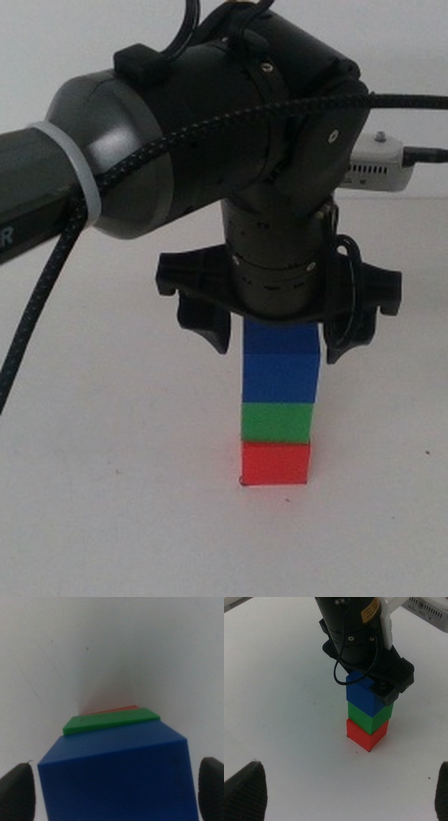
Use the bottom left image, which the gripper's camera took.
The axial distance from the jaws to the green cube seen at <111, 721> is 7.1 cm.
